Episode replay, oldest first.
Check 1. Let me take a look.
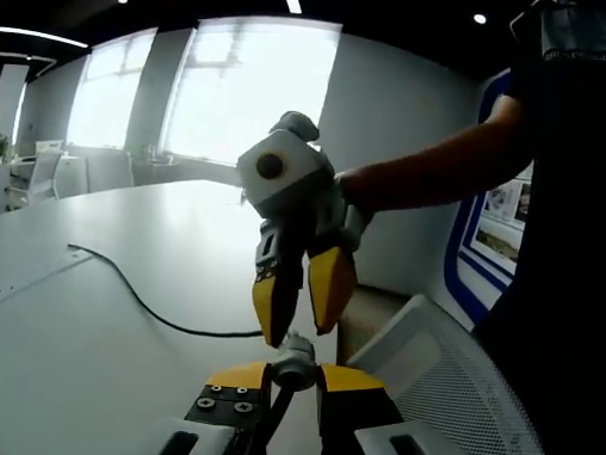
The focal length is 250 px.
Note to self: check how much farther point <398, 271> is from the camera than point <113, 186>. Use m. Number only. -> 0.85
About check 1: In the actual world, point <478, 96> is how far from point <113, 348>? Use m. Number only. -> 3.02
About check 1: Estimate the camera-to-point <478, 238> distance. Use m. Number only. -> 1.64
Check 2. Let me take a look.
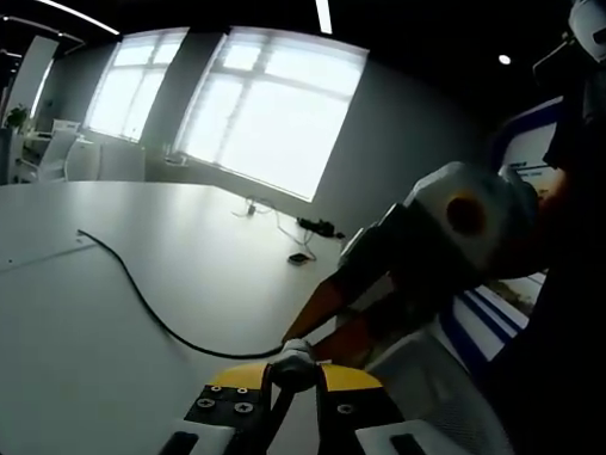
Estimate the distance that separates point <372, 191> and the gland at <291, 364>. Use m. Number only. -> 2.34
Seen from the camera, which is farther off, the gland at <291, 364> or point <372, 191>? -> point <372, 191>
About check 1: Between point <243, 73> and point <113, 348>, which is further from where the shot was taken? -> point <243, 73>
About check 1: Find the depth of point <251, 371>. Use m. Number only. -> 0.09
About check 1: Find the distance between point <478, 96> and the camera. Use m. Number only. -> 1.86
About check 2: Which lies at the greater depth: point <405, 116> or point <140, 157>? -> point <405, 116>
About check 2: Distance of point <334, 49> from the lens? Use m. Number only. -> 2.31
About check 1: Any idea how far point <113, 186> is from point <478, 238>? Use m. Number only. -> 2.83
